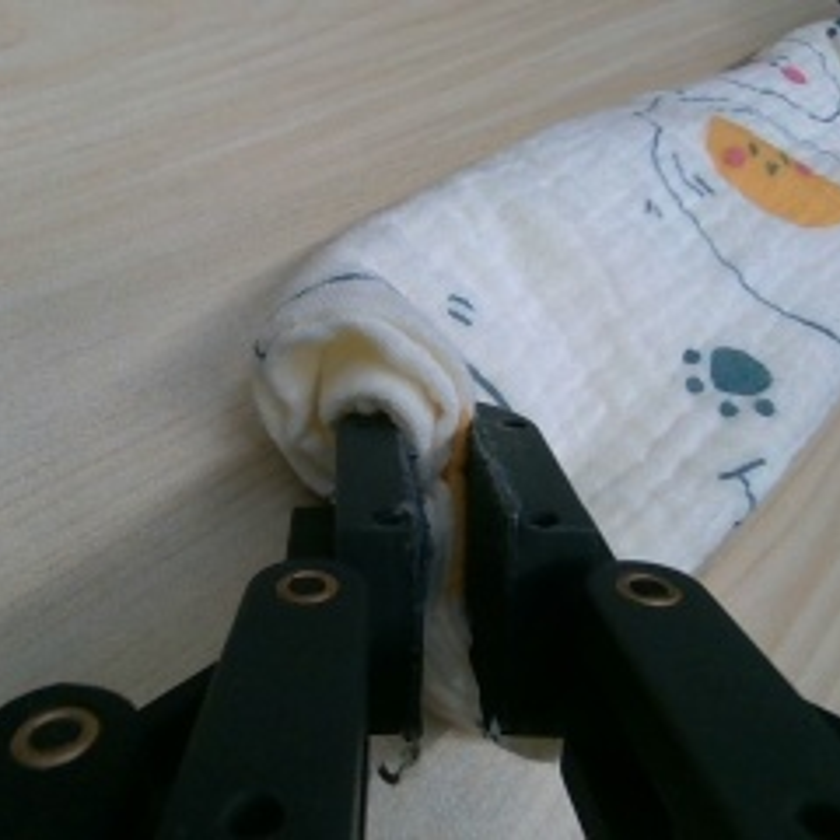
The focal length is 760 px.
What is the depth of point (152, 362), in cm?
11.4
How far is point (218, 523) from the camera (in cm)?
10.8
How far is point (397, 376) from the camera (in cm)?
9.9
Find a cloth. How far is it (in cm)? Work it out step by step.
Pixel: (645, 281)
Opposite edges: (565, 122), (759, 499)
Size in the image = √((759 − 565)² + (499 − 122)²) = 424 px
True size ≈ 9.7 cm
Distance = focal length × true size / size in the image = 760 × 9.7 / 424 = 17.4 cm
